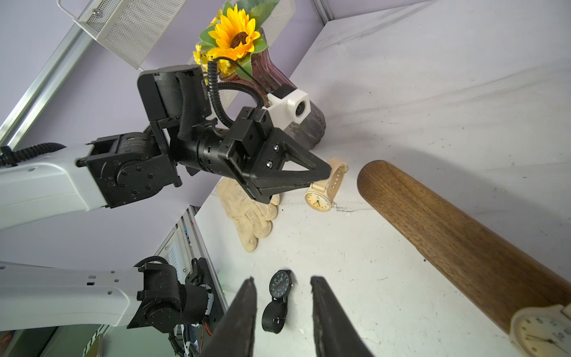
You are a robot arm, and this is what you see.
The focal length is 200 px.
The straight-line distance between the gripper tips and the stand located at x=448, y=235 is 16.3cm.
Aligning the TCP with the beige watch requires a shift to the right.
The approach depth from the fingertips to the beige watch is about 11.3cm.
